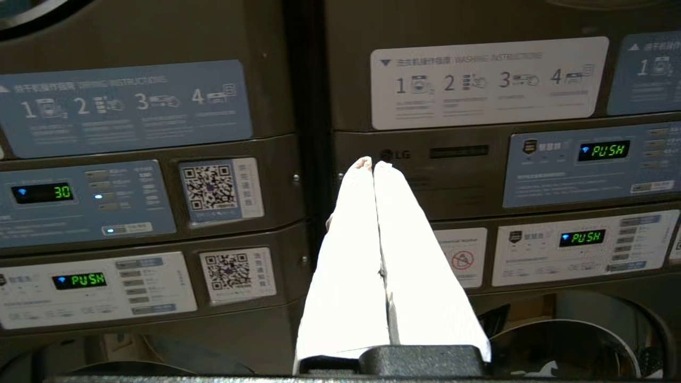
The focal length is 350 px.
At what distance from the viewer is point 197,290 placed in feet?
1.707

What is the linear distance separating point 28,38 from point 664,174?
0.816m

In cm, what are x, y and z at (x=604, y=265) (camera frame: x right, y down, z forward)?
(40.9, 11.0, 54.2)

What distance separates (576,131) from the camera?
1.488 feet

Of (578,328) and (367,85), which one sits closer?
(367,85)

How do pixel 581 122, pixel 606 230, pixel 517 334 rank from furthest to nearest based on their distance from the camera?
pixel 517 334, pixel 606 230, pixel 581 122

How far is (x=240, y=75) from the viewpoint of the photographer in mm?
418

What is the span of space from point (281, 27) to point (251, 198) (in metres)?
0.220

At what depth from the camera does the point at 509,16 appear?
400 millimetres

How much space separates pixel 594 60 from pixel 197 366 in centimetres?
73.4

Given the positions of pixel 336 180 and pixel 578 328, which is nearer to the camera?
pixel 336 180

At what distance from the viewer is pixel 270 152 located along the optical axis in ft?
1.512

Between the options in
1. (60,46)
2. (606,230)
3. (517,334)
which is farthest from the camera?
(517,334)

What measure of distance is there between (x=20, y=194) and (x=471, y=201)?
590 millimetres

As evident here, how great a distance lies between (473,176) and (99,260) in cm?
52.7

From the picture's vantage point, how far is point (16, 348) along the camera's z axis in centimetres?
53.8

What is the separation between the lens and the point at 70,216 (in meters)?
0.456

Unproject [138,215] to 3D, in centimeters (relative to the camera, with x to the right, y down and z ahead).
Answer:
(-27.0, 2.7, 46.3)

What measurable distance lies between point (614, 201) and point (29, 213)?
0.799 metres

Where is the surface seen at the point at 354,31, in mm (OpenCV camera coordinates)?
(14, -190, 406)

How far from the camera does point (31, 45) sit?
15.16 inches

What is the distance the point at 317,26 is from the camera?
0.436 m

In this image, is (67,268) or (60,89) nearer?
(60,89)
